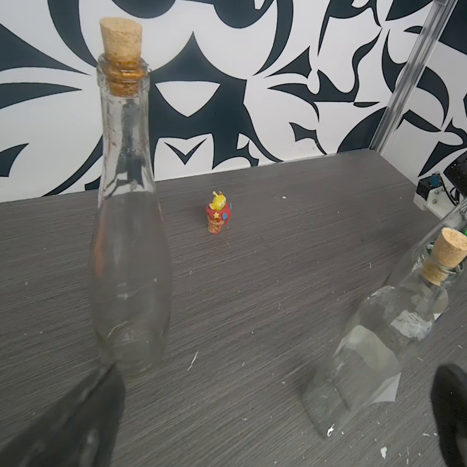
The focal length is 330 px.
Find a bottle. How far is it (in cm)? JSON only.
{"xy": [131, 260], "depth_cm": 26.4}
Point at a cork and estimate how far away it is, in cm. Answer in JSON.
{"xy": [452, 248], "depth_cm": 22.5}
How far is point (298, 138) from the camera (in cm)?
79.5
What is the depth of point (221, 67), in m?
0.588
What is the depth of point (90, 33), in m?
0.455
